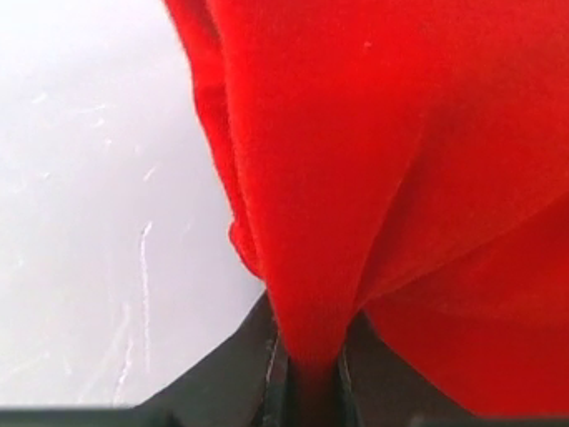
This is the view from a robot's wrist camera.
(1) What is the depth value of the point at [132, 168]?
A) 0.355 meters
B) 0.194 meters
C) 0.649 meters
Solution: A
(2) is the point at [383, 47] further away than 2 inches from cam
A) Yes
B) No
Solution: A
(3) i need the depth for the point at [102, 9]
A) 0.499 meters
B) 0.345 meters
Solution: B
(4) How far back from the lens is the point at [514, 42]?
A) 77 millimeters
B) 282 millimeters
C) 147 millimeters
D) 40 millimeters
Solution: C
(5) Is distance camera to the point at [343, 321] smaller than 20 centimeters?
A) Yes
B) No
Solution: A
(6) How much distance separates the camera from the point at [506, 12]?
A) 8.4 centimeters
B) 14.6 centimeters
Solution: B
